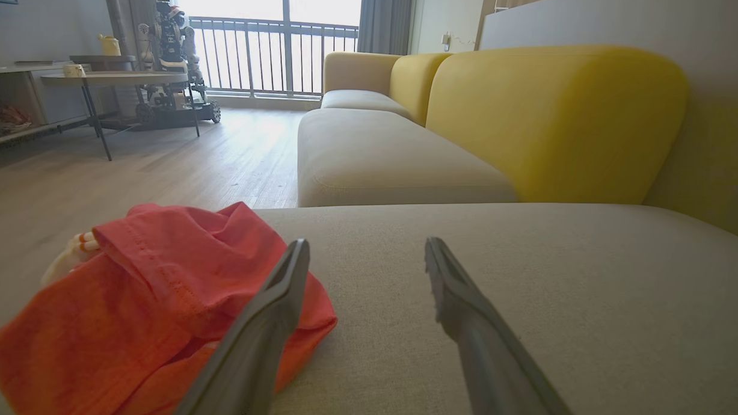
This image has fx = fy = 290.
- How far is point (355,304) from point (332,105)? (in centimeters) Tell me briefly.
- Best guess: 179.8cm.
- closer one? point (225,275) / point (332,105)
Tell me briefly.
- Closer: point (225,275)
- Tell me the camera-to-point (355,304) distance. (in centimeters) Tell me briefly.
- I'd estimate 28.1cm.
